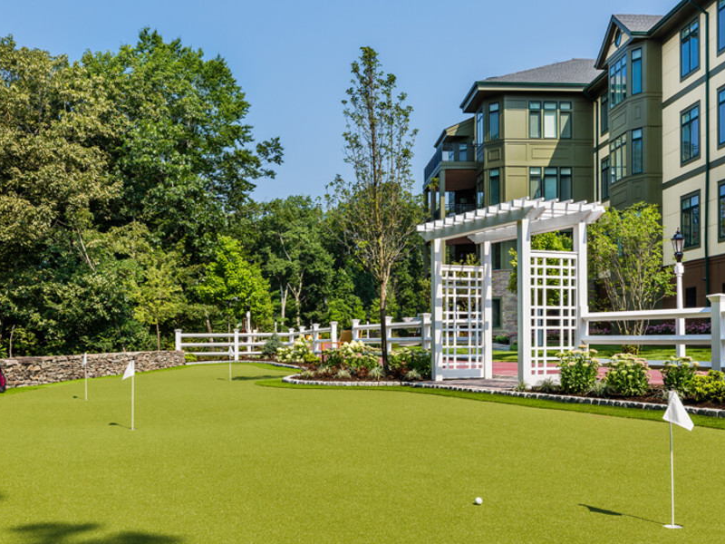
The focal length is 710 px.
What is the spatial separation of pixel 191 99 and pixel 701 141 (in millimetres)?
20049

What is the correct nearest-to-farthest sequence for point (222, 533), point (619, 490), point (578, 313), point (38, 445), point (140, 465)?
point (222, 533)
point (619, 490)
point (140, 465)
point (38, 445)
point (578, 313)

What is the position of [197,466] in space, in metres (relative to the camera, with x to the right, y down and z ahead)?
(-1.45, 1.71, 6.29)

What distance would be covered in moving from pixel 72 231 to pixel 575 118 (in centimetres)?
2165

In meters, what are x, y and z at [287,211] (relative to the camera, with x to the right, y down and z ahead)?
(-4.46, -3.60, 42.64)

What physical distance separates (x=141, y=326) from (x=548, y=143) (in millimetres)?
19233

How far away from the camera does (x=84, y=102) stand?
1008 inches

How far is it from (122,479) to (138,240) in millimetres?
22871

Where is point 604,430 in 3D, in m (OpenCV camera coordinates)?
(2.71, 1.77, 7.92)

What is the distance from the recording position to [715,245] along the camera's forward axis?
2263 centimetres

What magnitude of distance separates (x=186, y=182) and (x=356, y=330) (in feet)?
39.5

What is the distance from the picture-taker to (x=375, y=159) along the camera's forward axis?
15576 millimetres

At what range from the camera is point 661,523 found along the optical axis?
4.34 meters

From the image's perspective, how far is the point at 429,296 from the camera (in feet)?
131

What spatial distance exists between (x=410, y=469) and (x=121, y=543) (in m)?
2.61

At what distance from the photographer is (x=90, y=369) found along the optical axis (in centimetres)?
1934

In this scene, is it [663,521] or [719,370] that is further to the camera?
[719,370]

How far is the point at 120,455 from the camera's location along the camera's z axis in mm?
6872

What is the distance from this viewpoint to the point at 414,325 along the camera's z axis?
17788 millimetres

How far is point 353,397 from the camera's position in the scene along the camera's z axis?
38.7ft

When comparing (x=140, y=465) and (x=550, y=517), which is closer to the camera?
(x=550, y=517)

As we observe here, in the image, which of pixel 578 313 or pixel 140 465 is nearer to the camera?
pixel 140 465

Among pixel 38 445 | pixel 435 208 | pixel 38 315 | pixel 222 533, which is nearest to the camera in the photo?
pixel 222 533
